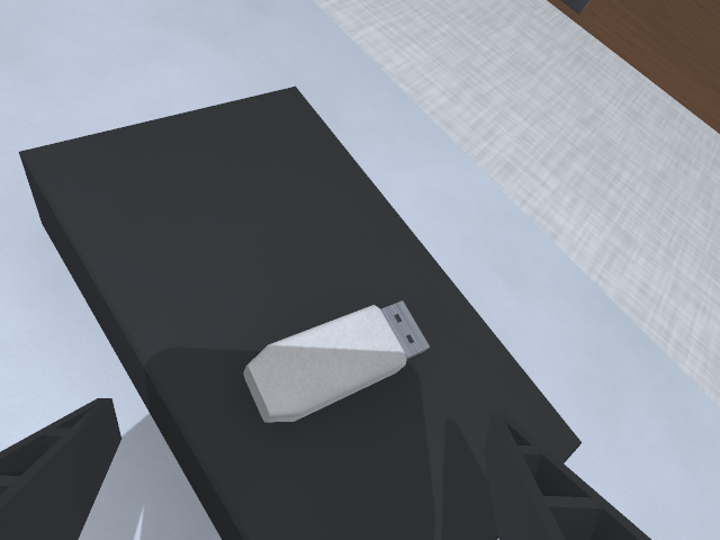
Relative to the camera, the plug at (x=332, y=361) sits at a depth of 114 mm.
The straight-line distance between the point at (x=250, y=368) and the plug at (x=332, y=361) is 18 mm.
From the lens, the box at (x=257, y=269) is about 131 mm away.
The point at (x=509, y=18) appears at a camera distance of 321 mm.
Depth comparison of the point at (x=574, y=7) and the point at (x=434, y=343): the farther is the point at (x=574, y=7).
The depth of the point at (x=291, y=407) is 106 mm.
In camera coordinates, the point at (x=629, y=361) has a depth of 204 mm.
